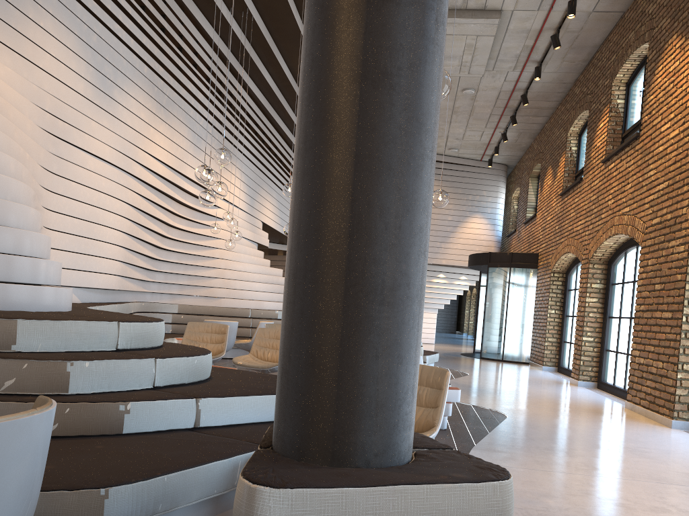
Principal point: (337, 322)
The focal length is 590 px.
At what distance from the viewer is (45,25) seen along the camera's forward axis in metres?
5.45

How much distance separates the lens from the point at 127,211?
24.2 feet

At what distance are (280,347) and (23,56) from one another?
5.08 meters

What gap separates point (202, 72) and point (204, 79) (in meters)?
0.23

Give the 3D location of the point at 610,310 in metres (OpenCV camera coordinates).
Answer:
(4.69, -0.21, 10.20)

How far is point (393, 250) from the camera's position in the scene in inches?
56.0

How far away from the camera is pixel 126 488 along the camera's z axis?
222cm

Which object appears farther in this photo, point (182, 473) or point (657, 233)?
point (657, 233)

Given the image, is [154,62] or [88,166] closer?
[88,166]

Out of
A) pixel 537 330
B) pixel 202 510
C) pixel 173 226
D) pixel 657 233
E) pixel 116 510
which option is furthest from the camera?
pixel 537 330

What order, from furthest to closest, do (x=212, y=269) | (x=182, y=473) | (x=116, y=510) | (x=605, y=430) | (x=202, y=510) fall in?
(x=212, y=269), (x=605, y=430), (x=202, y=510), (x=182, y=473), (x=116, y=510)

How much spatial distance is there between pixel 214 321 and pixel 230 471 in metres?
5.80

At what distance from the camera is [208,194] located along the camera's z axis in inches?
221

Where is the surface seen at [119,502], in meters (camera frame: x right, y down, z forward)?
(-0.81, 0.67, 2.20)

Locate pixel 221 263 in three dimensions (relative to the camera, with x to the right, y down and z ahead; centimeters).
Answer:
(-215, -110, 1101)

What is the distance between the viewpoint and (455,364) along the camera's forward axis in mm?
13115

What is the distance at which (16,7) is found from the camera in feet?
16.7

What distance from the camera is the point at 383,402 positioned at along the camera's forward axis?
56.4 inches

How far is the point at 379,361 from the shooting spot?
142 centimetres

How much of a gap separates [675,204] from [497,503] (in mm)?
7044

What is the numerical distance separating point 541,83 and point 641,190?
18.0ft

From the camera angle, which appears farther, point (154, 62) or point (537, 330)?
point (537, 330)

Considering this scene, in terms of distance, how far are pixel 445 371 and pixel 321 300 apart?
226 centimetres
